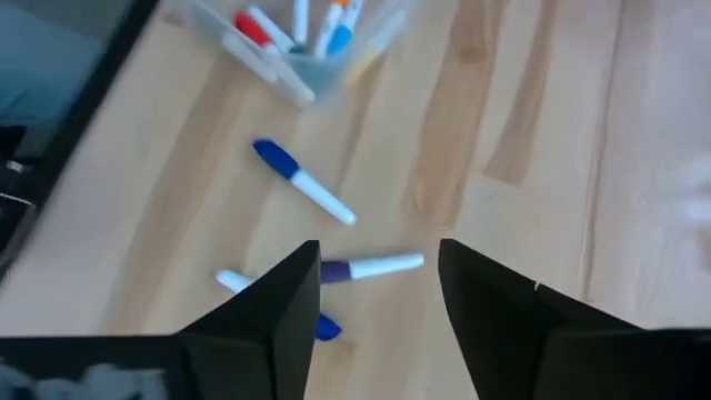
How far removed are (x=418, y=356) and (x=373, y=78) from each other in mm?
206

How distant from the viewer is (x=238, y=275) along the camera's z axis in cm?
23.9

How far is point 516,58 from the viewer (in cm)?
30.0

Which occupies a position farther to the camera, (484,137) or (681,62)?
(681,62)

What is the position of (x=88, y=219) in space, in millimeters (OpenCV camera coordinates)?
(-180, 14, 243)

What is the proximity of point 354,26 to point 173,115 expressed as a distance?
15.7 centimetres

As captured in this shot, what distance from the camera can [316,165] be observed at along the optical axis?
26.4cm

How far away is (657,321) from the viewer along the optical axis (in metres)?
0.253

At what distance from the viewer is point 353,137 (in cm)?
27.2

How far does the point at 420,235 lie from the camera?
0.257 metres

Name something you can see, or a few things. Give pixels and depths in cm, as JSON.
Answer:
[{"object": "loose markers", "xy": [304, 182], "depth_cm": 25.1}]

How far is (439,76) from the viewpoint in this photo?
290 millimetres

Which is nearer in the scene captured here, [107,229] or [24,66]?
[107,229]

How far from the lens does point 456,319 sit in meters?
0.094

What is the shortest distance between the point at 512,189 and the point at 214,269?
0.723 feet

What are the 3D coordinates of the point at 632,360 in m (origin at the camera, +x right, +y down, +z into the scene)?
(0.033, 0.019, 0.043)

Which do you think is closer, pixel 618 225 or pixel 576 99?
pixel 618 225

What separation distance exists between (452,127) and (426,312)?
5.49 inches
